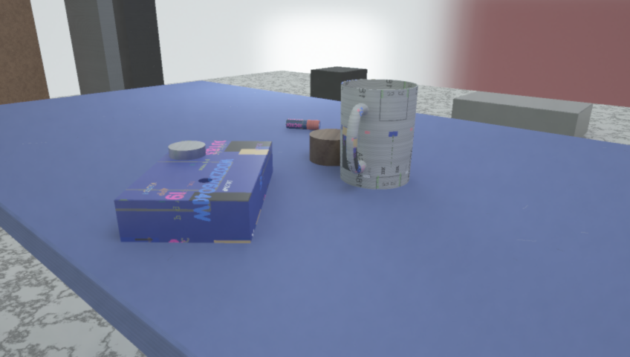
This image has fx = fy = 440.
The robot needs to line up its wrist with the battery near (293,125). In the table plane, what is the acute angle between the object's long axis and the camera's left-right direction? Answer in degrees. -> 12
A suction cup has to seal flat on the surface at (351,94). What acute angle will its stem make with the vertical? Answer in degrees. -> 90
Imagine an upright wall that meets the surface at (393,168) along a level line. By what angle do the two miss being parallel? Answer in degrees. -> 1
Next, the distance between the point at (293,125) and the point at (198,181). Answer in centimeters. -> 31.8
